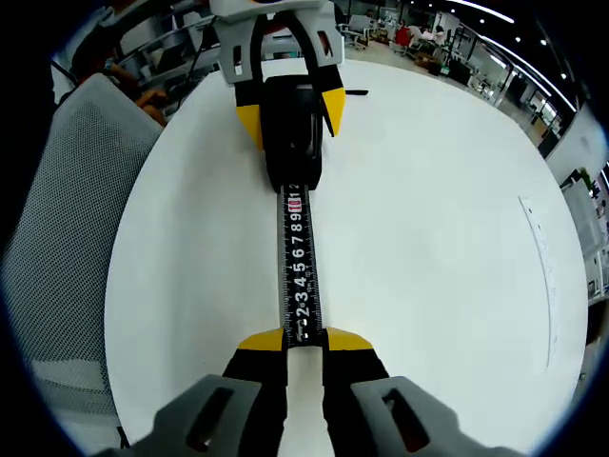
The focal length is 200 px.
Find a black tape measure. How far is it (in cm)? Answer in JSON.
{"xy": [299, 268], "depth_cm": 13.2}
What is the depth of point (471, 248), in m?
0.15
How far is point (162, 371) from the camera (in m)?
0.10
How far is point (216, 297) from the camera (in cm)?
13.4
